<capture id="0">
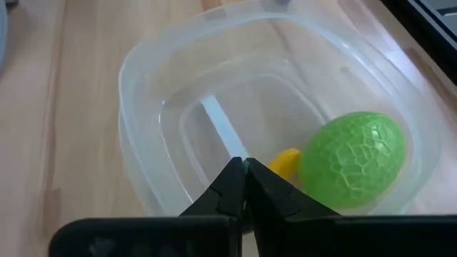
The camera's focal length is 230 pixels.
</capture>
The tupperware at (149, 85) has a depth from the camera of 0.203 m.
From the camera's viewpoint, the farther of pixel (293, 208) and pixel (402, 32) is pixel (402, 32).
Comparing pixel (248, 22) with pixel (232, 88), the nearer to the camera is pixel (232, 88).
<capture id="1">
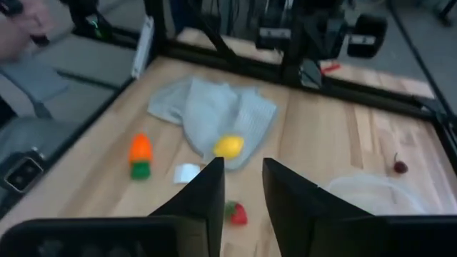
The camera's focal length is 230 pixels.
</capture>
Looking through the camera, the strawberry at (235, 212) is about 0.348 m away.
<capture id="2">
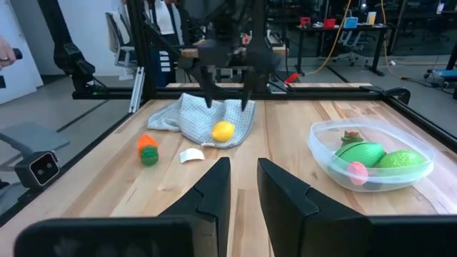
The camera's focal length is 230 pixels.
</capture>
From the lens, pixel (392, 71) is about 3.748 m away.
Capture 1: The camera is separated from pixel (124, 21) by 0.727 m.
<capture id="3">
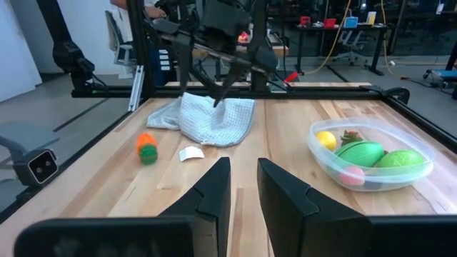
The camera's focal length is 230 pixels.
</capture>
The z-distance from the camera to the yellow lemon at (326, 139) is 0.410 m.
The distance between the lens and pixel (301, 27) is 3.659 m.
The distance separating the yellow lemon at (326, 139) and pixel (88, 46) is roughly 4.158 m.
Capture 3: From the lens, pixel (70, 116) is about 2.610 m away.
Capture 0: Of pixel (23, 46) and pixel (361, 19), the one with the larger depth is pixel (361, 19).
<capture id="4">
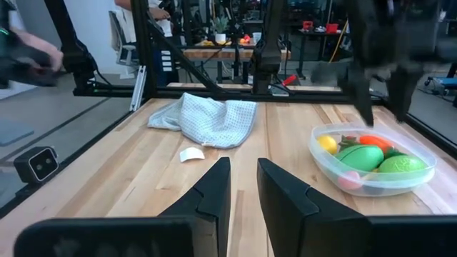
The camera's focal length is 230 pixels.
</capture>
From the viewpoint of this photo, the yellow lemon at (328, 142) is 0.411 m away.
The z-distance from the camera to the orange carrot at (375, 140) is 0.423 m.
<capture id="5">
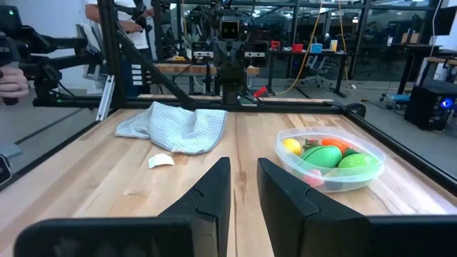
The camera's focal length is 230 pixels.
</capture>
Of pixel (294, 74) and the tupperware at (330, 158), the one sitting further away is pixel (294, 74).
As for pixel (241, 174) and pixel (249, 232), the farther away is pixel (241, 174).
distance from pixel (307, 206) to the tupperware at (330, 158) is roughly 0.365 m
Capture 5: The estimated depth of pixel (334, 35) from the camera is 4.057 m.
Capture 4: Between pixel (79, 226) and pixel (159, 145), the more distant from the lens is pixel (159, 145).
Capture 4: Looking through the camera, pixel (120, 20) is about 2.968 m away.
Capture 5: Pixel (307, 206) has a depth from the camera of 0.064 m.
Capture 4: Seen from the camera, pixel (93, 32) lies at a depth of 3.526 m.
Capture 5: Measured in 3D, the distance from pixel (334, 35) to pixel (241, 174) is 4.425 m.
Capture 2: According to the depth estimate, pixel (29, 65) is 3.621 m from the camera.
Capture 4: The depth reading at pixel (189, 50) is 1.765 m.
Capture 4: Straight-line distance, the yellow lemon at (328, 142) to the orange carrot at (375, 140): 0.093 m.
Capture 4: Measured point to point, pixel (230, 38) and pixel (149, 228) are 2.033 m apart.
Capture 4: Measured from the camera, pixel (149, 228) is 0.034 m away.
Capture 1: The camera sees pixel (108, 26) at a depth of 0.698 m.
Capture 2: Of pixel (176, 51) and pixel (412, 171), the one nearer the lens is pixel (412, 171).
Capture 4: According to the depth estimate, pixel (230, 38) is 1.922 m from the camera.
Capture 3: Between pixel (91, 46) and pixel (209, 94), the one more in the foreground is pixel (209, 94).
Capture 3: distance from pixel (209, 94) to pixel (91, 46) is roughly 3.684 m
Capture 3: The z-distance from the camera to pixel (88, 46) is 3.596 m.
